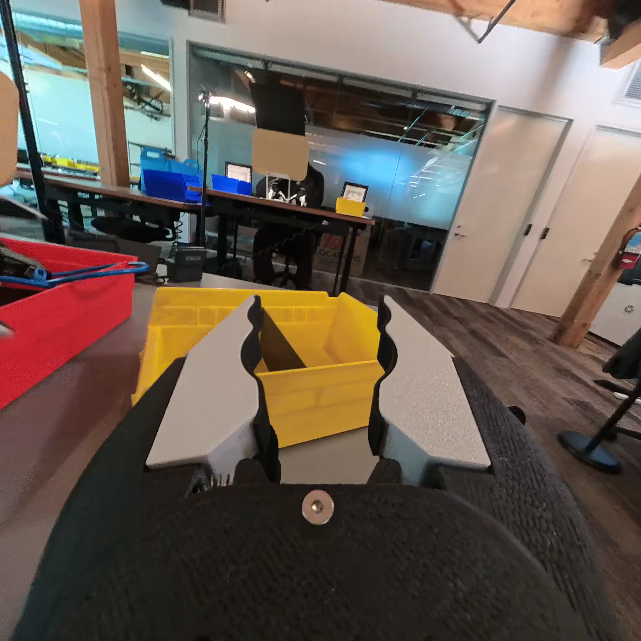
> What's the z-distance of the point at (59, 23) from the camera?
Approximately 328.7 cm.
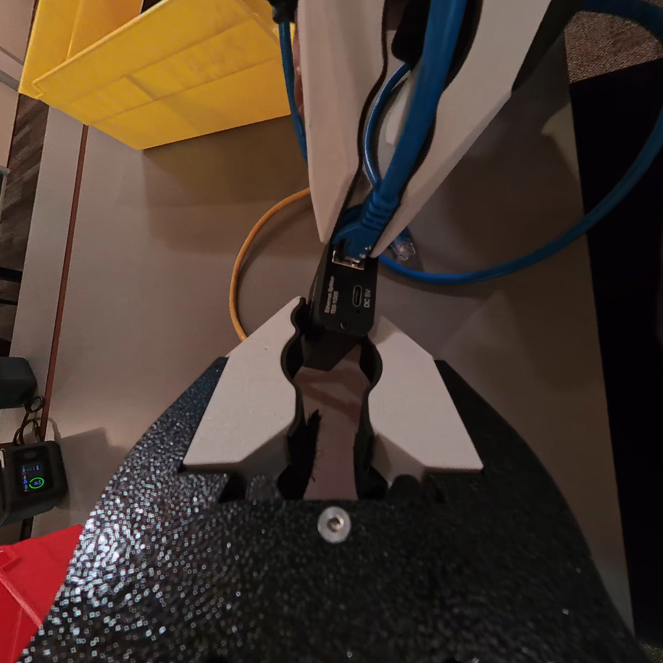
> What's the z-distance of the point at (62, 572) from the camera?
Approximately 17.1 cm.
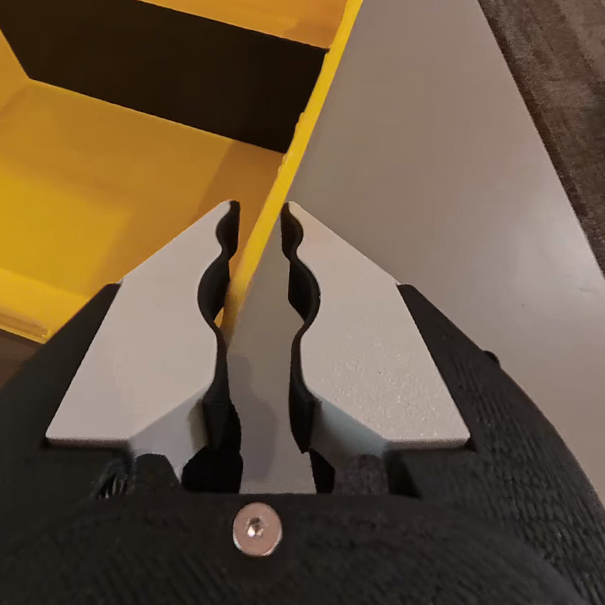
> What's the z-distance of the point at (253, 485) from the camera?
Approximately 18.1 cm.
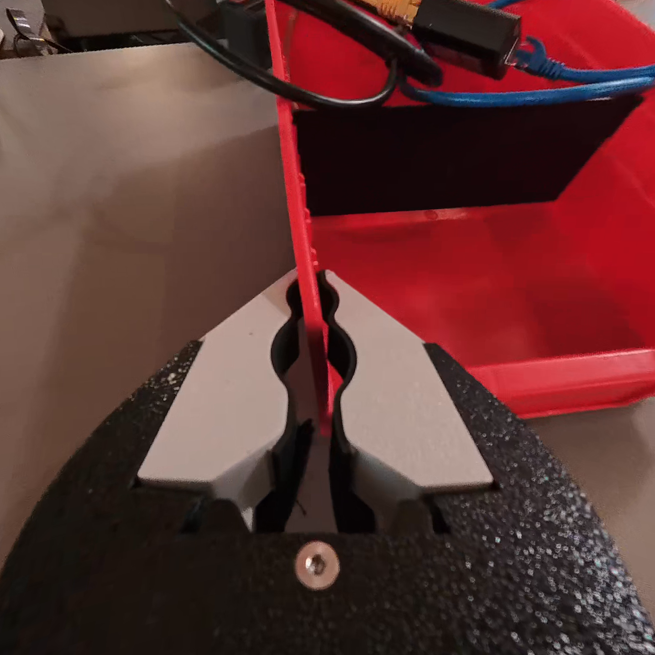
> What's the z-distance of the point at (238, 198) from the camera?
Approximately 26.7 cm.
